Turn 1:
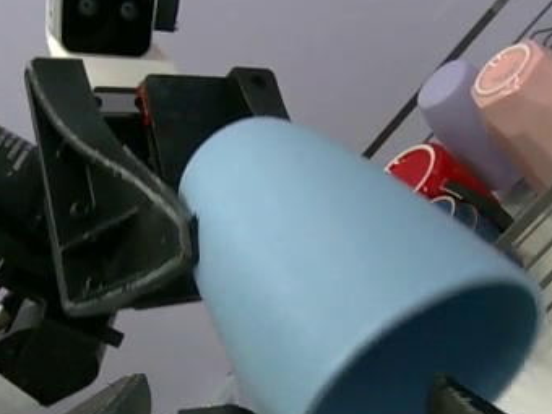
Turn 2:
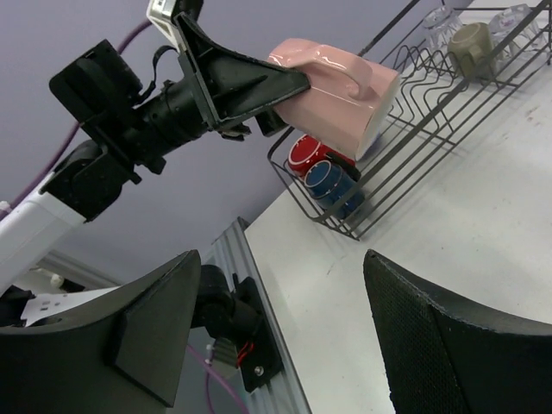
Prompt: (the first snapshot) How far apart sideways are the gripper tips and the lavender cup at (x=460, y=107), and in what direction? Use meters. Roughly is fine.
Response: right by 0.14

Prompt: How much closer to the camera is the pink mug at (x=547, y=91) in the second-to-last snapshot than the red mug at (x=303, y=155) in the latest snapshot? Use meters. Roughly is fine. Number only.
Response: 0.09

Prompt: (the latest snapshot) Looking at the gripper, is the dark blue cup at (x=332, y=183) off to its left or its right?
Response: right

